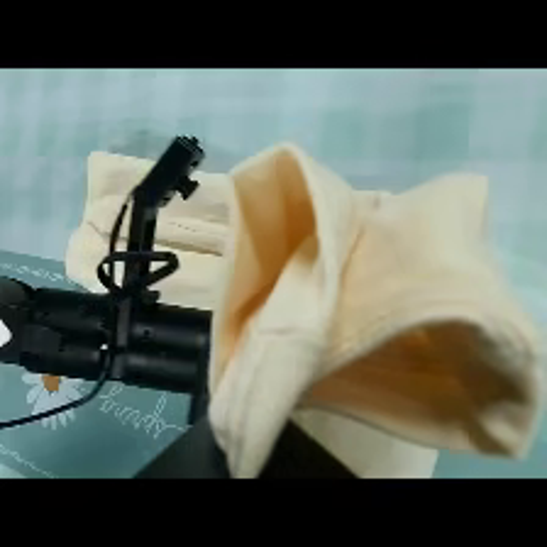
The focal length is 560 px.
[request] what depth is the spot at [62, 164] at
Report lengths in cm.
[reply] Roughly 63.9 cm
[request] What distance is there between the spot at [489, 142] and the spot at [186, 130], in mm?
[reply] Roughly 271 mm
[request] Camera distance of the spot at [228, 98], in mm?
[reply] Roughly 491 mm
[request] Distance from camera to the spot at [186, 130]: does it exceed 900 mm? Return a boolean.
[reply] False
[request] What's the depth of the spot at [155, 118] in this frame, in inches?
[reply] Roughly 21.5 in
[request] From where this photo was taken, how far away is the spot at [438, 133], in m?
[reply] Roughly 0.379 m
